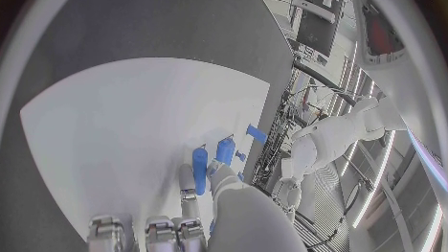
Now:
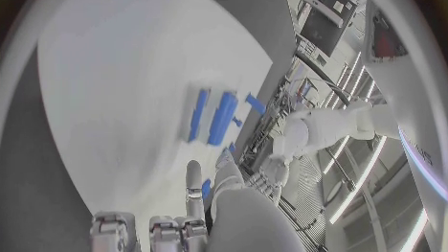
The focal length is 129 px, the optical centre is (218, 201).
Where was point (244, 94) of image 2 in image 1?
[244, 127]
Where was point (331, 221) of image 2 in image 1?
[354, 226]
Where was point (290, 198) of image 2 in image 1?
[307, 212]
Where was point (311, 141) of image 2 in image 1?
[320, 156]
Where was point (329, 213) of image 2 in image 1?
[351, 218]
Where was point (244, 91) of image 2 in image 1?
[243, 125]
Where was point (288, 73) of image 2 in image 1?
[290, 85]
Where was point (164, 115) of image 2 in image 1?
[163, 180]
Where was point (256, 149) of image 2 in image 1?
[268, 168]
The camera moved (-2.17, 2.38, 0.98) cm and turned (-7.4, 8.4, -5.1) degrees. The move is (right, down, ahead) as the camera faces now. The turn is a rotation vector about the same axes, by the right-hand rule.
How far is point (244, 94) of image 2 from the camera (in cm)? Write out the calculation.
Match in image 1: (244, 127)
Lens distortion: too large to triangulate
Depth ~ 22.0 cm
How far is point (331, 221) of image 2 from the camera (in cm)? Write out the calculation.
Match in image 1: (354, 226)
Lens distortion: too large to triangulate
Depth ~ 200.7 cm
